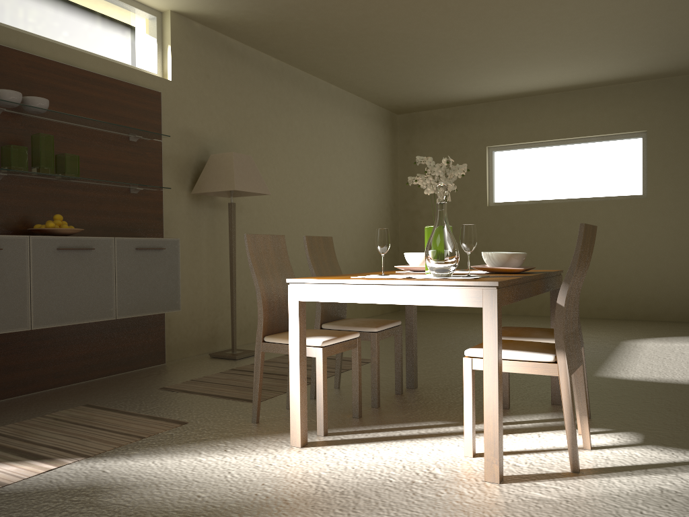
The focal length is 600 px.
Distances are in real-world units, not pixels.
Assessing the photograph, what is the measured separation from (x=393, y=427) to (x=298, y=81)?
4743 millimetres

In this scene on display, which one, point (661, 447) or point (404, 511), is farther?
point (661, 447)

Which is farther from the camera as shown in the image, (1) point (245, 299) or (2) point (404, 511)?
(1) point (245, 299)

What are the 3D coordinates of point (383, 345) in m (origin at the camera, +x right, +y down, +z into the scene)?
(0.38, 0.84, 5.83)

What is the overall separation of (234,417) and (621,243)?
6046 millimetres

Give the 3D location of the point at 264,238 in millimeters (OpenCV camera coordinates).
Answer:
(-447, -111, 3341)

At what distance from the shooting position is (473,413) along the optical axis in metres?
2.63

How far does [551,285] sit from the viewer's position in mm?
3250

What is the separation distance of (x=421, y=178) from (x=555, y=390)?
1.53 metres

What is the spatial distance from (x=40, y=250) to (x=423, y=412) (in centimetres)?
250

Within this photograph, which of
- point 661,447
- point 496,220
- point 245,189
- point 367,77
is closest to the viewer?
point 661,447

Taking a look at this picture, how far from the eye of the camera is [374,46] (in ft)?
19.9

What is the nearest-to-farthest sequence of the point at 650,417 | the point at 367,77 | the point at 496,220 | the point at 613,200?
1. the point at 650,417
2. the point at 367,77
3. the point at 613,200
4. the point at 496,220

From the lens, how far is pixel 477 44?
19.8ft

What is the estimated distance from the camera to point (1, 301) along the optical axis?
135 inches

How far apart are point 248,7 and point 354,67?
1.93m

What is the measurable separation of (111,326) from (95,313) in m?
0.55

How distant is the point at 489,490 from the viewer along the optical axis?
227 cm

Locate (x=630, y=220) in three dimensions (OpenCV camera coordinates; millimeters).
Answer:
(3617, -480, 7538)

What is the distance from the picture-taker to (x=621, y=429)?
3.02 metres

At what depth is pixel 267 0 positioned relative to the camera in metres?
4.92

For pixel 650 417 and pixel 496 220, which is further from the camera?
pixel 496 220

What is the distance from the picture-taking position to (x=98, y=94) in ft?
14.5
